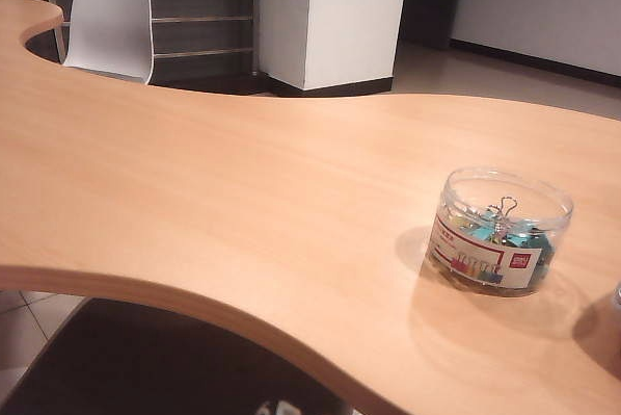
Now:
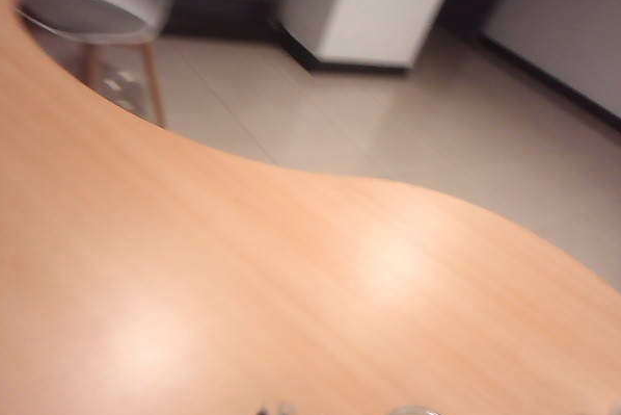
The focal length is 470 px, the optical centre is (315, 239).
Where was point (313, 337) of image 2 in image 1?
[363, 183]
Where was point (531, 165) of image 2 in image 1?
hidden
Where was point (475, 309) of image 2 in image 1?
[515, 152]
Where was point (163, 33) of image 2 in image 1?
hidden
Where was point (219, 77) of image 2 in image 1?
hidden
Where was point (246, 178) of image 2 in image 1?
[265, 107]
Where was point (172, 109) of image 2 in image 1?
hidden
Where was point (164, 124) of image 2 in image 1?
hidden
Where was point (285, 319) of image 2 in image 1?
[333, 176]
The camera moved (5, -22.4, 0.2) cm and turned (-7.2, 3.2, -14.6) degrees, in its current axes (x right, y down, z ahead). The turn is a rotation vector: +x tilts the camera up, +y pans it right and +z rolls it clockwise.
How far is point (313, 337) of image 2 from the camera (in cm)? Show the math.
Same point in image 1: (363, 183)
Lens distortion: small
With the camera's turn undone = (363, 183) rotated by (7.2, -3.2, 14.6) degrees = (358, 134)
Shift in y = 134 - 337 = -203 px
Pixels from centre = 134 - 239 = -105 px
Depth = (focal length * move down - pixels from centre * move ahead) / shift = (470 * (-22.4) - (-105) * 0.2) / (-203) = (-10528 - (-21)) / (-203) = -10507 / (-203) = 51.8 cm
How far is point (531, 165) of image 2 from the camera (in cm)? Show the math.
Same point in image 1: hidden, so can't triangulate
Estimated depth ≈ 299.8 cm
